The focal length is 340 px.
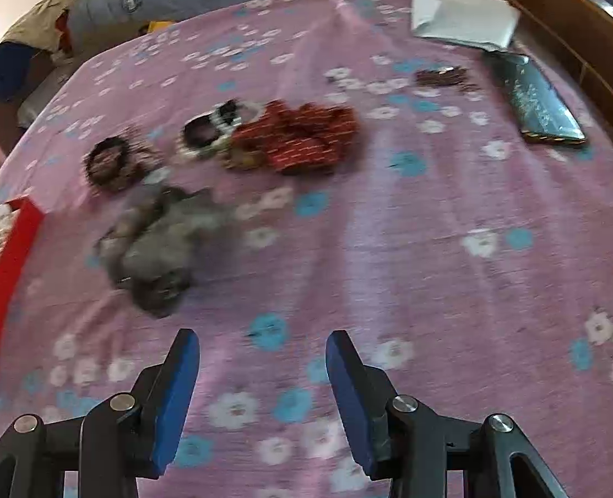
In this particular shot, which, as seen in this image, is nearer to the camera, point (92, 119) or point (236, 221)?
point (236, 221)

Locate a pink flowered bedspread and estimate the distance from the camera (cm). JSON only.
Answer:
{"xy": [459, 222], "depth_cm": 21.6}

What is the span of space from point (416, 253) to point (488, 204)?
71mm

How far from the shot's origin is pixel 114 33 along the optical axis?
1.309m

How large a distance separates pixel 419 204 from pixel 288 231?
9.5cm

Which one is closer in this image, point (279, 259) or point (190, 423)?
point (190, 423)

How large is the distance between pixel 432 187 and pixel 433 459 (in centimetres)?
20.9

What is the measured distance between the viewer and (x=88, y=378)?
7.70 inches

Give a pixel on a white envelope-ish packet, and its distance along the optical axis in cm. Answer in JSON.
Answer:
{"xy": [462, 16], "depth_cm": 35.8}

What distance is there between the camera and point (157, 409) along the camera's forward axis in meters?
0.071

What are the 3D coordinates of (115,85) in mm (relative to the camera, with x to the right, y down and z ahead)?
(-305, -273, 446)

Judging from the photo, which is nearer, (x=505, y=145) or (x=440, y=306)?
(x=440, y=306)

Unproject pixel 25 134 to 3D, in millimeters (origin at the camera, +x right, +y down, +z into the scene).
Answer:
(-525, -223, 451)

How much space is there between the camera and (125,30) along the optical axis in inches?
51.11

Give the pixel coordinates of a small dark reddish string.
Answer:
(441, 77)

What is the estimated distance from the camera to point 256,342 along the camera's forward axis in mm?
196

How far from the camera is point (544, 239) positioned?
19.6 centimetres

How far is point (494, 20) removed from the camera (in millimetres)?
347

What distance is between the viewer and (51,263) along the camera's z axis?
262 mm

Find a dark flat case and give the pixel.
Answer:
(537, 106)

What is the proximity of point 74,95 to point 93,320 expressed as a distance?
20.16 inches
